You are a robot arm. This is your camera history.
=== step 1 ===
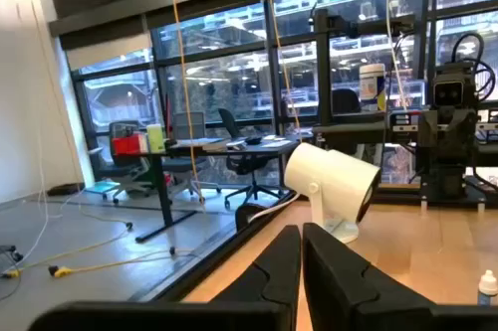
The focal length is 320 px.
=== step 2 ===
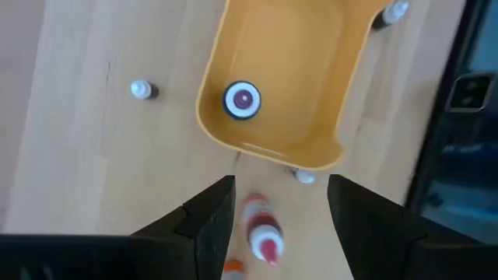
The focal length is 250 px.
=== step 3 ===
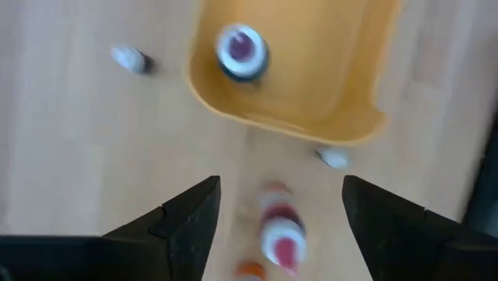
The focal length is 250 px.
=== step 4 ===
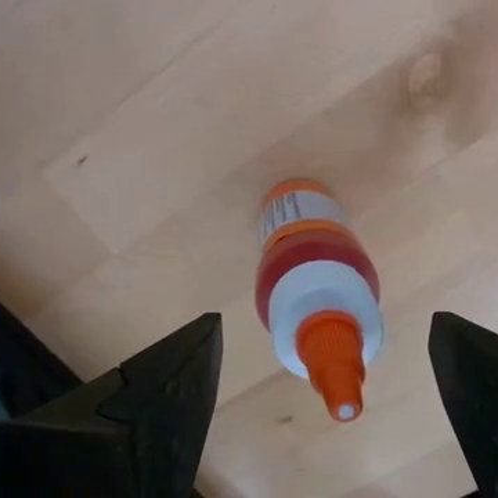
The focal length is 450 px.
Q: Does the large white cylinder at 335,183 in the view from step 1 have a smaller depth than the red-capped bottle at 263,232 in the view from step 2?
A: No.
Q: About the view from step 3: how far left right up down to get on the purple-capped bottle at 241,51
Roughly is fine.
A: Left: 2 cm and up: 6 cm.
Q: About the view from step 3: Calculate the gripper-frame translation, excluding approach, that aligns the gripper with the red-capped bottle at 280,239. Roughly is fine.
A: Right: 1 cm and down: 6 cm.
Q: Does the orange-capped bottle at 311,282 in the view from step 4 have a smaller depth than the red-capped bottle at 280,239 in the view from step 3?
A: Yes.
